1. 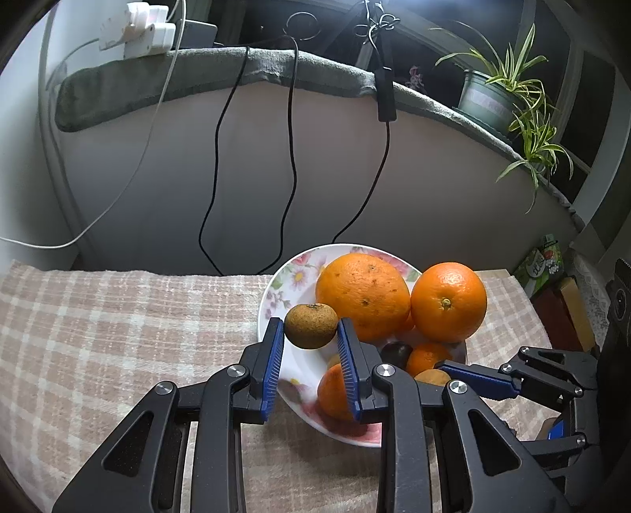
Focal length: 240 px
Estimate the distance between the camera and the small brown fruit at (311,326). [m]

Around 0.112 meters.

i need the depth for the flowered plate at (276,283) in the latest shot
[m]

Around 0.182 meters.

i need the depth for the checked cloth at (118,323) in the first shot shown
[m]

Around 0.149 meters.

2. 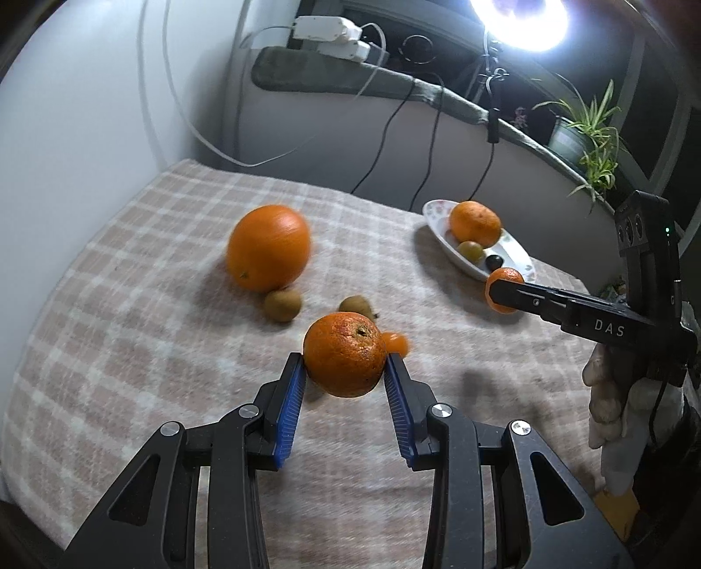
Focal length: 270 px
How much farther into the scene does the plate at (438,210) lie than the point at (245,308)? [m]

Around 0.154 meters.

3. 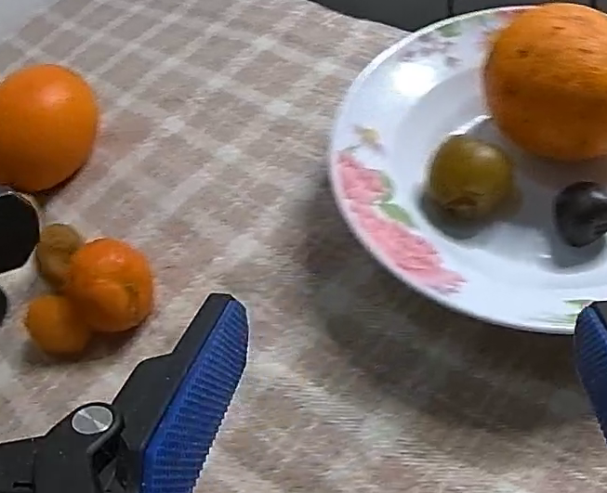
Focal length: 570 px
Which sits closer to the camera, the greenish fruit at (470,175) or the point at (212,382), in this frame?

The point at (212,382).

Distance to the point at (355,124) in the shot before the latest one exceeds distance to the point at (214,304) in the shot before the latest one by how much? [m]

Around 0.222 meters.

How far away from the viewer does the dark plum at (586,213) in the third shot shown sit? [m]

Around 0.186 meters.

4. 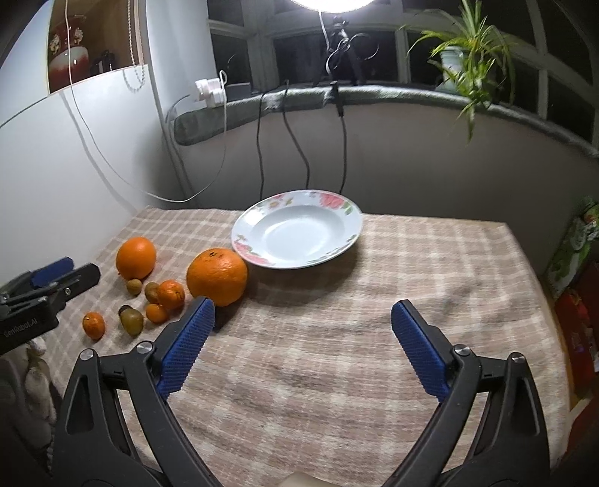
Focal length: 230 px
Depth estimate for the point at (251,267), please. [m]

Around 0.297 meters.

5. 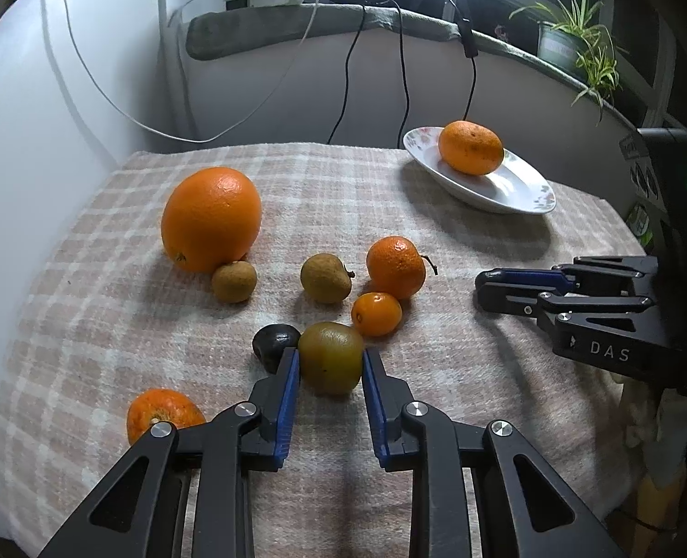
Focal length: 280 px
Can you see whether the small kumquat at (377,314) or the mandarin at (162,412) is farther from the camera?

The small kumquat.

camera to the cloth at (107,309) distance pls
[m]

Around 0.142 meters.

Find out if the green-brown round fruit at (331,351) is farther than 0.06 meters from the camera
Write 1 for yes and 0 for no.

1

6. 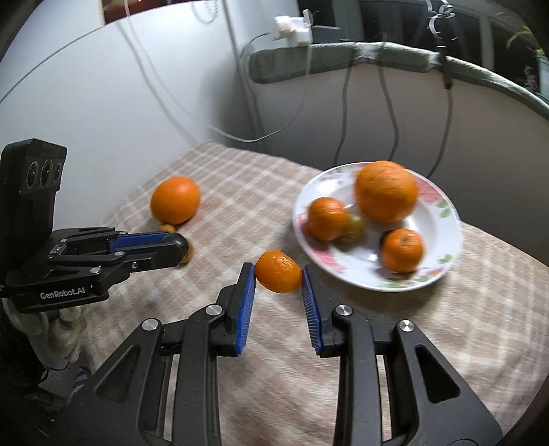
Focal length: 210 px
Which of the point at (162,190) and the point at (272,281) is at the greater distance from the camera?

The point at (162,190).

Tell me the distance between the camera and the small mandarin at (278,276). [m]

Around 0.111 meters.

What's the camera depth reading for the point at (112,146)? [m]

Around 0.321 meters.

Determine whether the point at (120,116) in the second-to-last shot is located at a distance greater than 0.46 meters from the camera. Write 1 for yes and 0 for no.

0

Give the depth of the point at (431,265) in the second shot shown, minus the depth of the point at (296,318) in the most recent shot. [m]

0.132 meters.

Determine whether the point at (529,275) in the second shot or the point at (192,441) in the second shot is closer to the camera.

The point at (192,441) in the second shot.

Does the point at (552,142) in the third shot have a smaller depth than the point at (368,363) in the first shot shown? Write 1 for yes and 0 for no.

0

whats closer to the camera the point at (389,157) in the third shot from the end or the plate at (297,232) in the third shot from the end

The plate at (297,232) in the third shot from the end.

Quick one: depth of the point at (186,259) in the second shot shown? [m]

Around 0.206 meters.

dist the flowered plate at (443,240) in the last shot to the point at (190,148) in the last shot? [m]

Around 0.523 meters.

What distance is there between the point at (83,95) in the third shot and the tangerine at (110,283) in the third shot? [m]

Around 0.124 meters.

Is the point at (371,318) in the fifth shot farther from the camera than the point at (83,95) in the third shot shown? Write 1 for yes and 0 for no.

0

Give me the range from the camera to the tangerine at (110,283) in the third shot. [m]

Around 0.211 meters.

